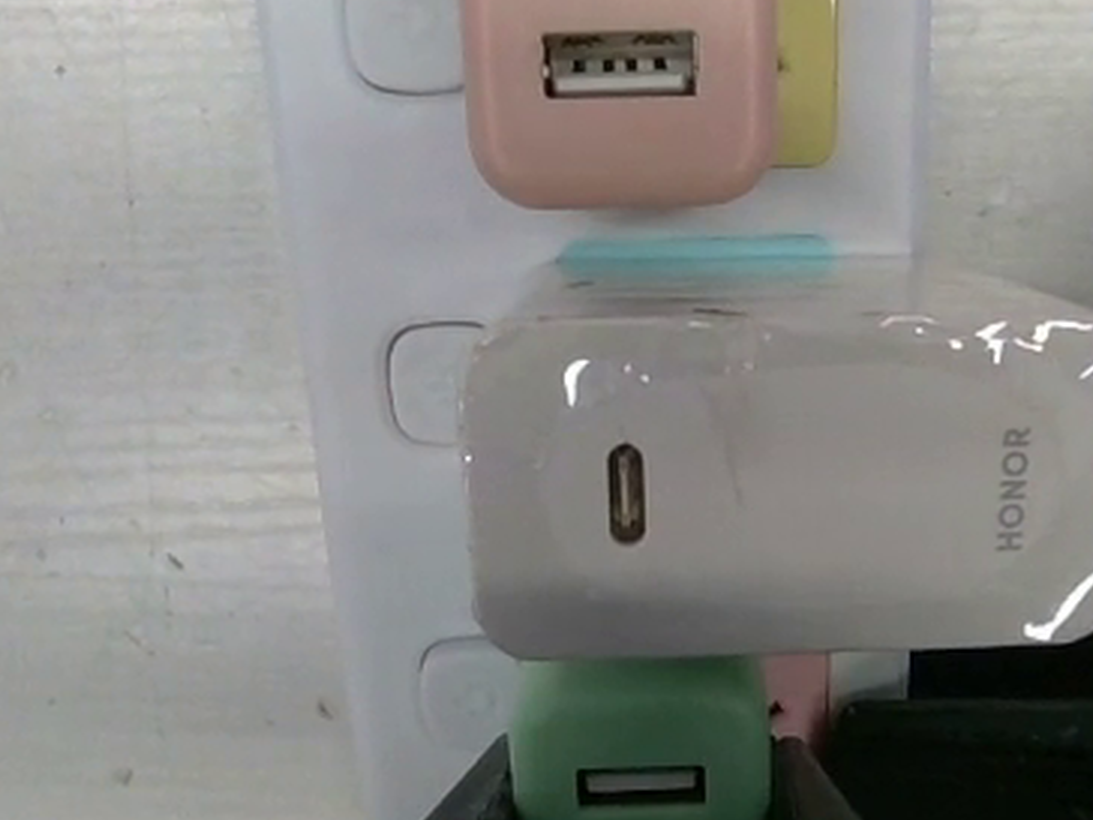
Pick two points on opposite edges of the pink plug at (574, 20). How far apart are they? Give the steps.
Physical span ≈ 2.8 cm
Opposite edges: (459, 22), (775, 18)
Span in the image = √((775 - 459)² + (22 - 18)²) = 316 px
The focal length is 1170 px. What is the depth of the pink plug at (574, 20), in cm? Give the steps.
Distance from the camera = focal length × physical span / span in the image = 1170 × 2.8 / 316 = 10.4 cm
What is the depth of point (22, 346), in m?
0.17
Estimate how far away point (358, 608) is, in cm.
15.0
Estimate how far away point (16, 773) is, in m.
0.19
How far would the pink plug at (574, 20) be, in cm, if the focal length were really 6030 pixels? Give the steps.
Distance from the camera = focal length × physical span / span in the image = 6030 × 2.8 / 316 = 53.4 cm
